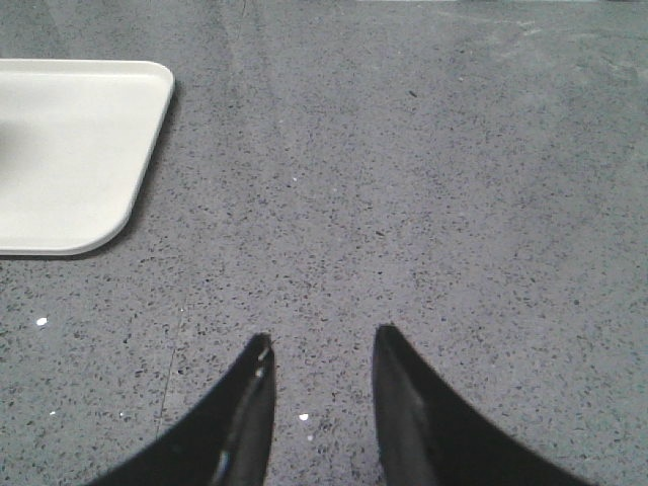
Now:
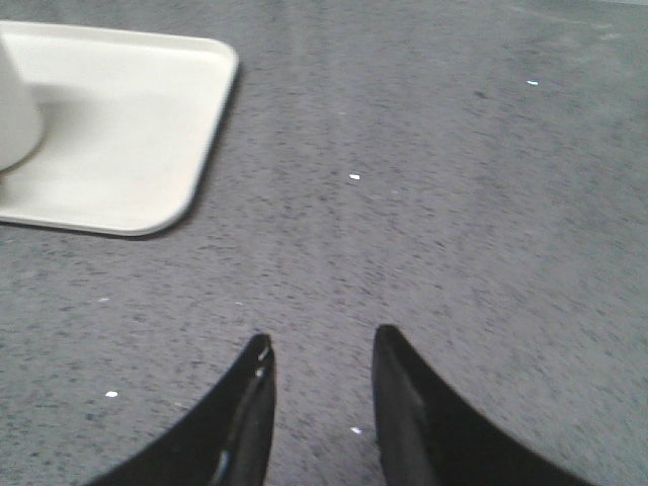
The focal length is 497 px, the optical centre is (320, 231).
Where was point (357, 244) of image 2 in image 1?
[300, 242]
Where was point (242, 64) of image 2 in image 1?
[180, 83]
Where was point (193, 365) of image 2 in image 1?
[136, 374]
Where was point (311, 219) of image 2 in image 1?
[253, 222]
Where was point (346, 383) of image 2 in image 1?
[293, 375]
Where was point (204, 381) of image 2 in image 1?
[147, 389]
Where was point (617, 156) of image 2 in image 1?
[544, 138]
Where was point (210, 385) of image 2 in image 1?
[154, 392]
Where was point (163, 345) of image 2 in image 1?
[105, 358]
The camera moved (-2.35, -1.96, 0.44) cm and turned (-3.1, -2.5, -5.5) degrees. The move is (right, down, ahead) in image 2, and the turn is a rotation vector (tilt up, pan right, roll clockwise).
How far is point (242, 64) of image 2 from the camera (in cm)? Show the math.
Same point in image 1: (180, 83)
Lens distortion: small
Corrected for the turn = (180, 83) rotated by (3.1, 2.5, 5.5) degrees = (217, 43)
Parallax in x = 217 - 242 = -25 px
Pixels from centre = 217 - 320 = -103 px
Depth = (focal length · move right - pixels from centre · move ahead) / parallax = (497 · (-2.35) - (-103) · 0.44) / (-25) = (-1167.95 - (-45.32)) / (-25) = -1122.63 / (-25) = 44.9 cm
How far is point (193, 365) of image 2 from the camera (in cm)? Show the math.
Same point in image 1: (136, 374)
Lens distortion: small
Corrected for the turn = (136, 374) rotated by (3.1, 2.5, 5.5) degrees = (151, 327)
Parallax in x = 151 - 193 = -42 px
Pixels from centre = 151 - 320 = -169 px
Depth = (focal length · move right - pixels from centre · move ahead) / parallax = (497 · (-2.35) - (-169) · 0.44) / (-42) = (-1167.95 - (-74.36)) / (-42) = -1093.59 / (-42) = 26.0 cm
